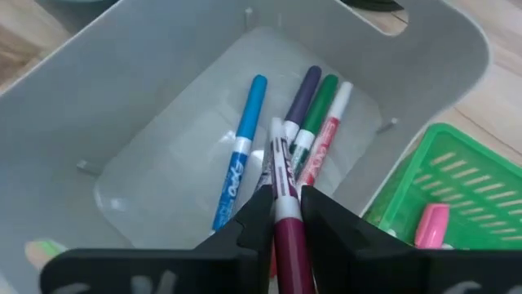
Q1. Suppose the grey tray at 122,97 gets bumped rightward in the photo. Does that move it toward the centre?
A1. Yes.

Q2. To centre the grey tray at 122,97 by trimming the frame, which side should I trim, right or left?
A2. Right.

